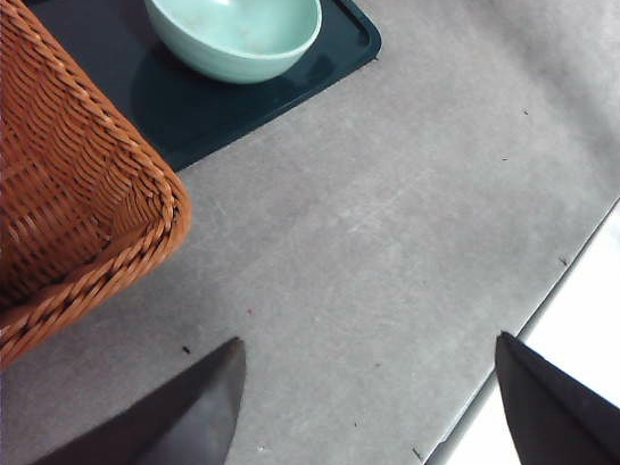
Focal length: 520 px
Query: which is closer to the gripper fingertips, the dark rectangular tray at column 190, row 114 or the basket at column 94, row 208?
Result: basket
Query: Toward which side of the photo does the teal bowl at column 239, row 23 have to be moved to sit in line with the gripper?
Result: right
